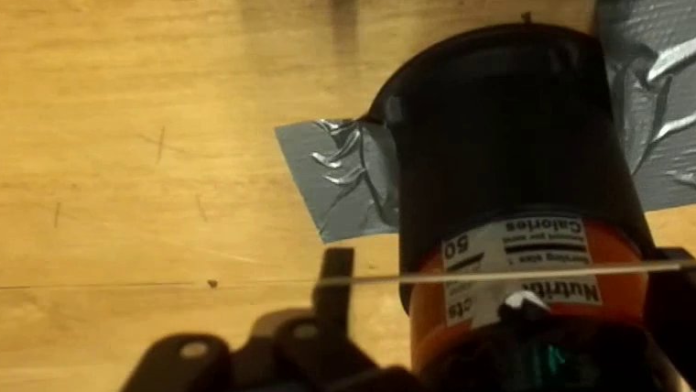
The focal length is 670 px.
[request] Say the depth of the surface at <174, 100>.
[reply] approximately 0.25 metres
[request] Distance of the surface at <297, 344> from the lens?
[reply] approximately 0.12 metres
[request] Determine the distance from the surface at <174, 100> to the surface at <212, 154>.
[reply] approximately 0.03 metres
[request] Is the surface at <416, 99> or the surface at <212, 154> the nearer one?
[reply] the surface at <416, 99>
